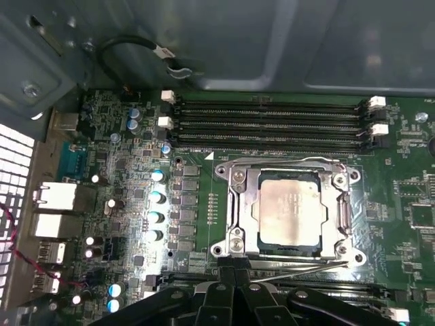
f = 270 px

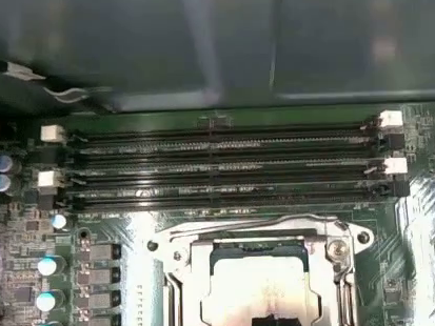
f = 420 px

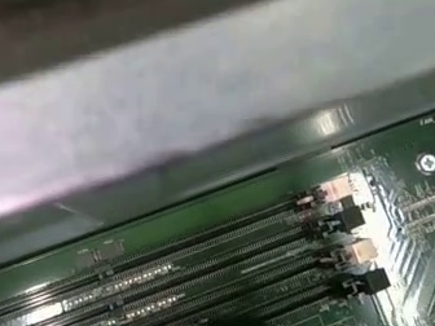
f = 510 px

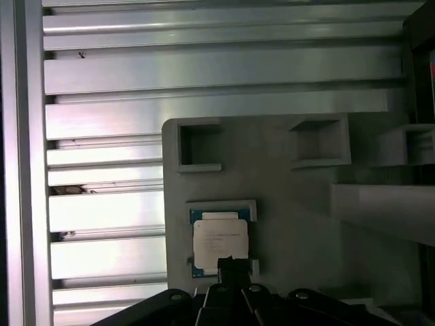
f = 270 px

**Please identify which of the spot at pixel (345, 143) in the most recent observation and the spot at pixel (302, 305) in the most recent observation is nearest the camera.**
Looks like the spot at pixel (302, 305) in the most recent observation.

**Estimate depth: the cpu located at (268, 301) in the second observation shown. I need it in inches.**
Approximately 6.9 inches.

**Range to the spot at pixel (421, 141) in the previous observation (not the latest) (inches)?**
About 7.4 inches from the camera.

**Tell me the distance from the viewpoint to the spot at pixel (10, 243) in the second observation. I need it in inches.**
Maybe 7.9 inches.

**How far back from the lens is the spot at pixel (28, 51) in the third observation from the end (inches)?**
Its depth is about 6.1 inches.

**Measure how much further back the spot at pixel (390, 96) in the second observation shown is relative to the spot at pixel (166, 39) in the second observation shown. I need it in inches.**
The spot at pixel (390, 96) in the second observation shown is farther by 1.7 inches.

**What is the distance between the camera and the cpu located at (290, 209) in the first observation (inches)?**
7.1 inches from the camera.

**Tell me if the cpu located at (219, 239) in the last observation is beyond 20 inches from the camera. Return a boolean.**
False

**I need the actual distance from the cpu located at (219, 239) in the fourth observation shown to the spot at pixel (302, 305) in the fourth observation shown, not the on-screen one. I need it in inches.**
Somewhere around 4.4 inches.

